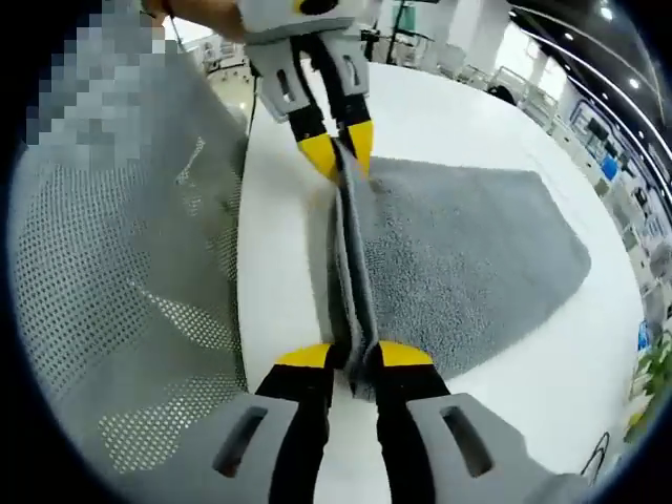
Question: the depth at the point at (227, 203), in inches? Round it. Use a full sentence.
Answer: Measured from the camera, the point at (227, 203) is 7 inches away.

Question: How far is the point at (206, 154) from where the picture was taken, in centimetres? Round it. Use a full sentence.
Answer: The range from the camera to the point at (206, 154) is 17 centimetres.

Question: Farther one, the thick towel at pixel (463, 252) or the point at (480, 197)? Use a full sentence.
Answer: Seen from the camera, of the thick towel at pixel (463, 252) and the point at (480, 197) the further one is the point at (480, 197).

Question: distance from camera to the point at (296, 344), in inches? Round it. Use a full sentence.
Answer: The camera is separated from the point at (296, 344) by 5 inches.

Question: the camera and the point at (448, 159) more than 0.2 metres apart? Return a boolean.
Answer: true

